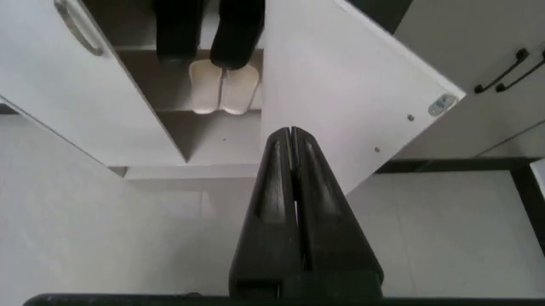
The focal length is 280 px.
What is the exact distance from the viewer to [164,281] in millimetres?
951

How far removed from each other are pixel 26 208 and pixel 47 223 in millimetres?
105

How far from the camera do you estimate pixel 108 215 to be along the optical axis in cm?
100.7

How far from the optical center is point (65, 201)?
3.365ft

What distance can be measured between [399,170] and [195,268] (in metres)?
0.847

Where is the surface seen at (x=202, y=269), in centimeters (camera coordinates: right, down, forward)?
(-23.4, 41.0, 96.2)

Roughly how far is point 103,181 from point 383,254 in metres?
1.083

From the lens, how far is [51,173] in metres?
1.064

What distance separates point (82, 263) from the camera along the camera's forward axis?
0.958 m

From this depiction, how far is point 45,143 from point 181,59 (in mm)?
922

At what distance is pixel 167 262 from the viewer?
0.968m

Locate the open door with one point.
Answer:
(358, 93)

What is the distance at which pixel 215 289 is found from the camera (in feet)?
3.081

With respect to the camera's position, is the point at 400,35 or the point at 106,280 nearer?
the point at 400,35

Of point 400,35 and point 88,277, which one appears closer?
point 400,35

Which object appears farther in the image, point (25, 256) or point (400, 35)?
point (25, 256)

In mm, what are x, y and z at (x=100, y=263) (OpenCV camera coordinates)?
(-592, 394, 963)

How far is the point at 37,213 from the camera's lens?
3.309 feet
